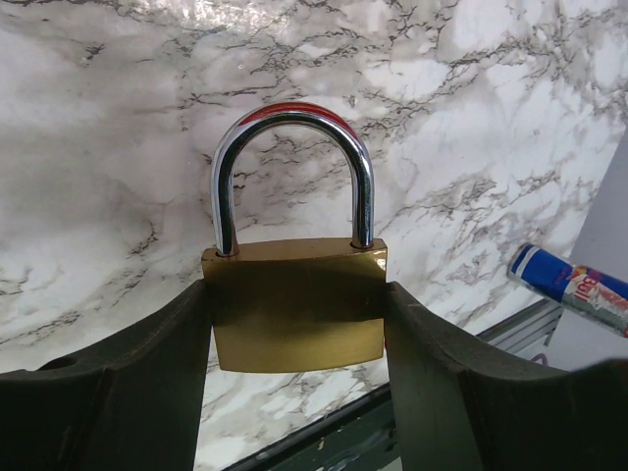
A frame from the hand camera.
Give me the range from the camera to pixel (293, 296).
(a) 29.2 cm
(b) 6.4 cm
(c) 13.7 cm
(c)
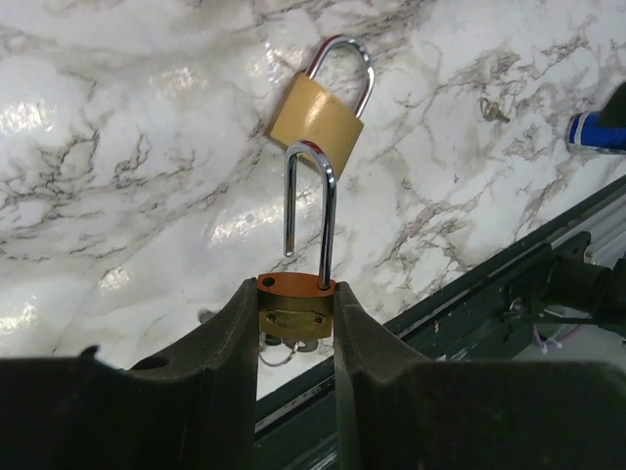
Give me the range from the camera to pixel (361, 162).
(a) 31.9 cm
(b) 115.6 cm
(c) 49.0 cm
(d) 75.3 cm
(a)
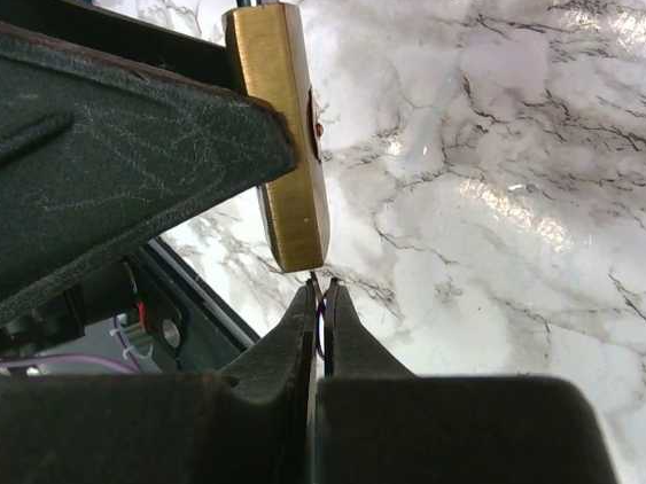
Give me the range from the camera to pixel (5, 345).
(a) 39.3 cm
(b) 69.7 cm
(a)
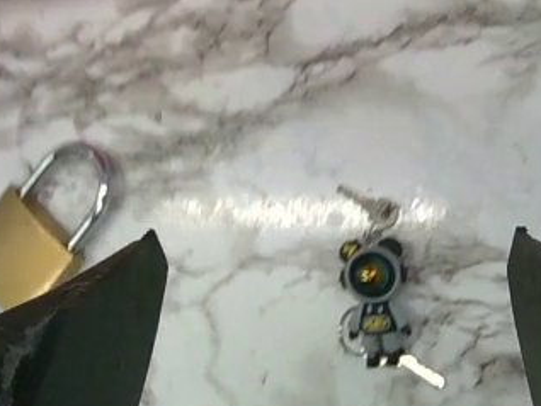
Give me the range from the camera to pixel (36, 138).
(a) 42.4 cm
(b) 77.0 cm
(a)
